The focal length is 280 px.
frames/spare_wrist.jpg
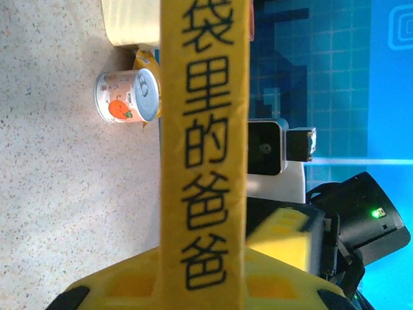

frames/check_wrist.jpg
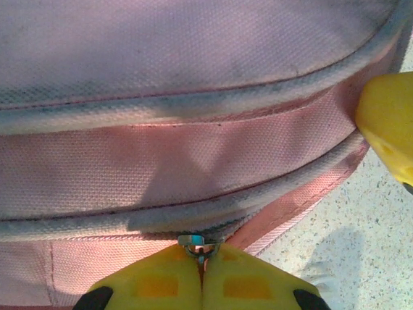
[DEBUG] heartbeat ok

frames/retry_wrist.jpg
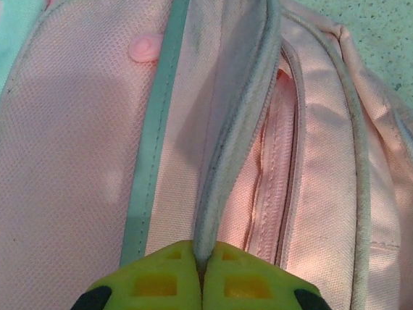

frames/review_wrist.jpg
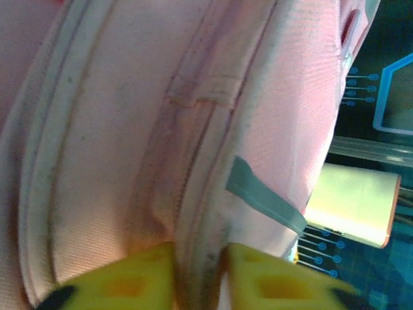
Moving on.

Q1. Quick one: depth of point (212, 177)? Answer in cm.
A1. 7.9 centimeters.

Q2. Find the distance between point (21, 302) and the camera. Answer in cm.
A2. 9.6 centimeters.

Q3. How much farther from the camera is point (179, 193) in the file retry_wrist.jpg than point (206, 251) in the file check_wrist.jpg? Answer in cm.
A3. 3.7 centimeters.

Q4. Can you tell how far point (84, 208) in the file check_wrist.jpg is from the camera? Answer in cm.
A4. 6.9 centimeters.

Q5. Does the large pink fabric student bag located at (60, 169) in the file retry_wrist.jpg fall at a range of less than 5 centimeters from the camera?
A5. No.

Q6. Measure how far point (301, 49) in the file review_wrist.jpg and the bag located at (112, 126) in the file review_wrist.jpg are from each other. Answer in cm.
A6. 7.1 centimeters.

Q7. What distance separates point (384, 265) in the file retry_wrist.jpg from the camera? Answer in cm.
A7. 13.4 centimeters.

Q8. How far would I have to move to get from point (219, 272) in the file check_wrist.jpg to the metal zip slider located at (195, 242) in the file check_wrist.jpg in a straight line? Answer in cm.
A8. 1.0 centimeters.

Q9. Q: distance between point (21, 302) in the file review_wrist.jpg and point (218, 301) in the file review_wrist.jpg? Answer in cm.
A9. 7.1 centimeters.

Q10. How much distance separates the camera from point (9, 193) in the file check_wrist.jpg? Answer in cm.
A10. 6.7 centimeters.

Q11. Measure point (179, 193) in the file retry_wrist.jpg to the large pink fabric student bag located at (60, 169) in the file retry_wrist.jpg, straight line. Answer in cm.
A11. 5.2 centimeters.

